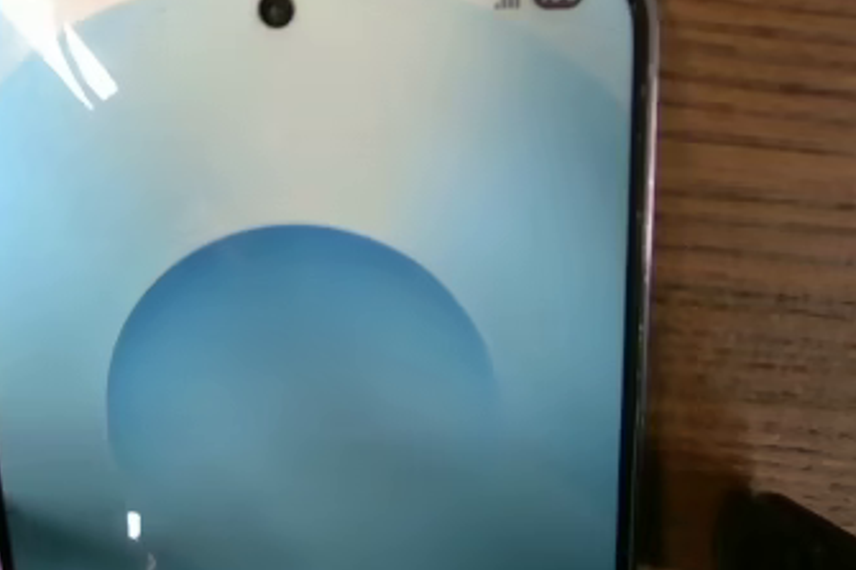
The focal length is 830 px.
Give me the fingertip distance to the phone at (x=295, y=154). It's 4.4 cm.
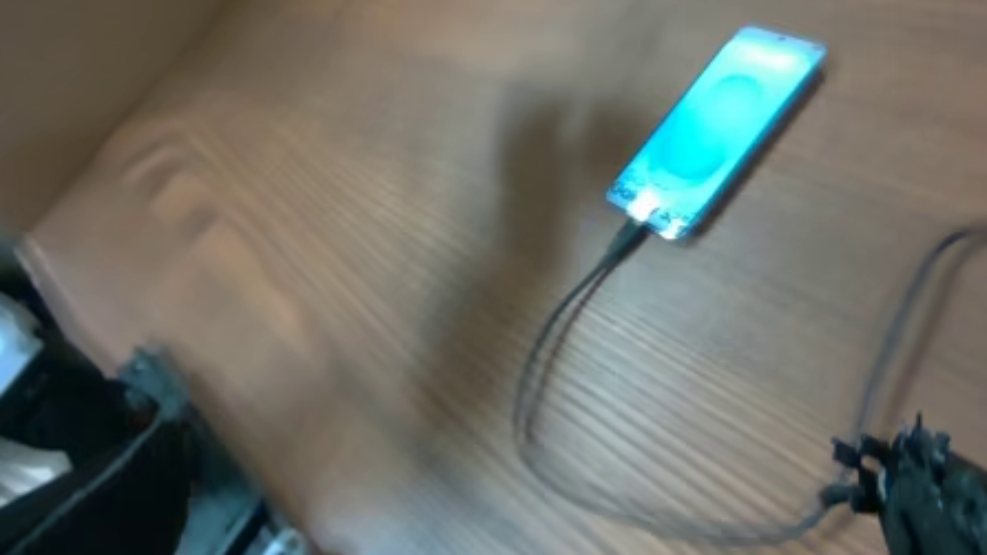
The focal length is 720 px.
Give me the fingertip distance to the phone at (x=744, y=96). It's 39.7 cm.
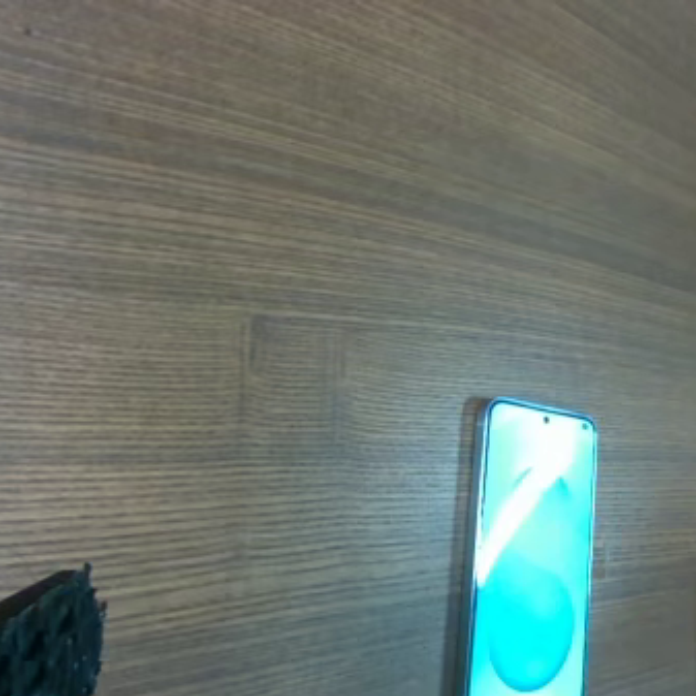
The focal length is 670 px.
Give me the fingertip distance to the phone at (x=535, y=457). It's 20.3 cm.
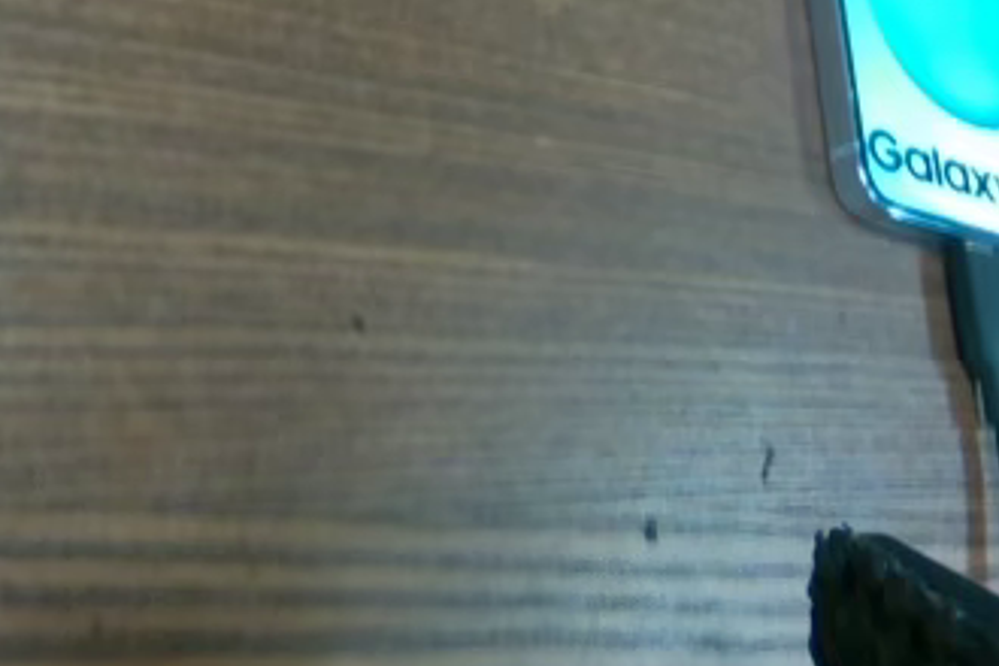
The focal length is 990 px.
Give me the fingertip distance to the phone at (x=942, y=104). It's 16.8 cm.
